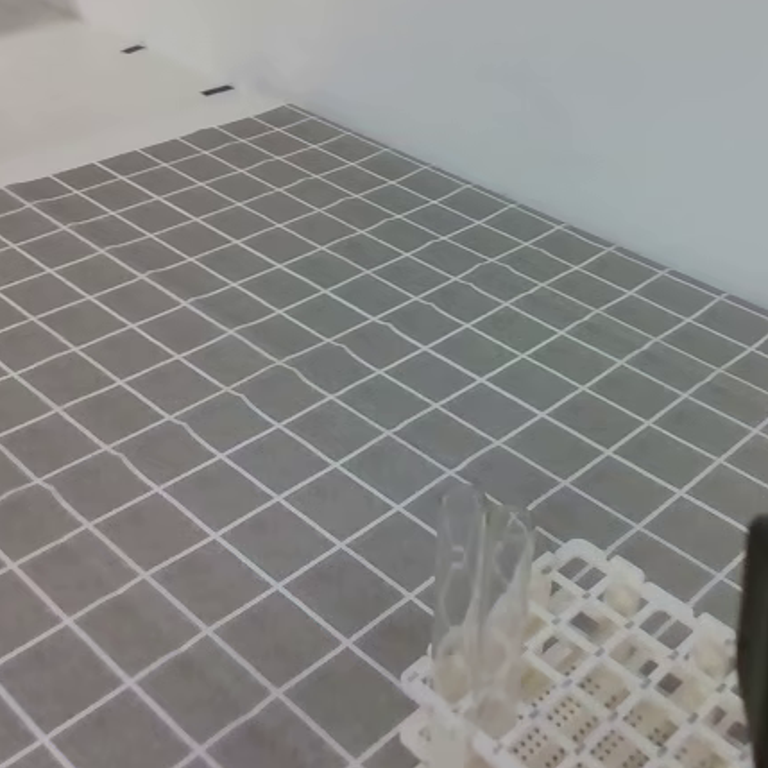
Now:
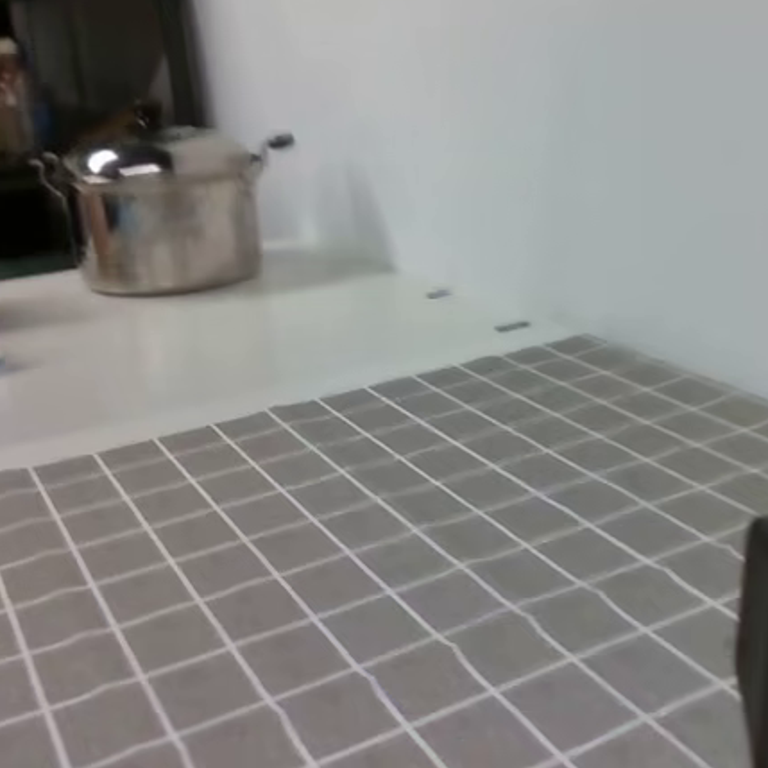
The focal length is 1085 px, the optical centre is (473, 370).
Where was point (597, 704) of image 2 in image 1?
[351, 428]
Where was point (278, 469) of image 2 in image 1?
[37, 248]
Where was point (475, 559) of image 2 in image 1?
[238, 325]
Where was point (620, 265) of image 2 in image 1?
[319, 44]
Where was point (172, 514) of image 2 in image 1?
out of view
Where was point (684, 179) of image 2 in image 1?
out of view
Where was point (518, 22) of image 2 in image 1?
out of view
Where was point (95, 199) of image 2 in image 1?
out of view
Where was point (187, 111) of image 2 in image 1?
out of view
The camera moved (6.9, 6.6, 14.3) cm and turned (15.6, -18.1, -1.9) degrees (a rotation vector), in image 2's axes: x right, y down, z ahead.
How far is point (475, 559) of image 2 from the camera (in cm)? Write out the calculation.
Match in image 1: (238, 325)
Lens distortion: small
Without the rotation = (238, 325) rotated by (-15.6, 18.1, 1.9) degrees = (582, 623)
Shift in x = 582 - 475 = 107 px
Pixels from centre = 582 - 473 = 109 px
Depth = (focal length * move right - pixels from centre * move ahead) / shift = (1085 * 6.9 - 109 * 14.3) / 107 = (7486.5 - 1558.7) / 107 = 5927.8 / 107 = 55.4 cm
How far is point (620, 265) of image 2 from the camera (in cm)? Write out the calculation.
Match in image 1: (319, 44)
Lens distortion: small
Without the rotation = (319, 44) rotated by (-15.6, 18.1, 1.9) degrees = (672, 351)
Shift in y = 351 - 265 = 86 px
Pixels from centre = 351 - 370 = -19 px
Depth = (focal length * move down - pixels from centre * move ahead) / shift = (1085 * 6.6 - (-19) * 14.3) / 86 = (7161 - (-271.7)) / 86 = 7432.7 / 86 = 86.4 cm
